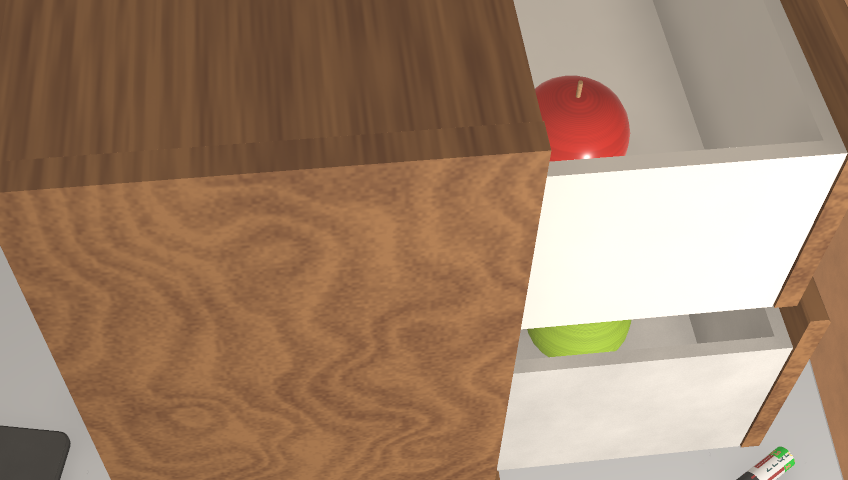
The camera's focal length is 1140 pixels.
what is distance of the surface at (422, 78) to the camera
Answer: 0.444 meters.
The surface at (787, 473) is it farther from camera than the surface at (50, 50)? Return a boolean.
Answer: True
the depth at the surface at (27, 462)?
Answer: 0.885 meters.
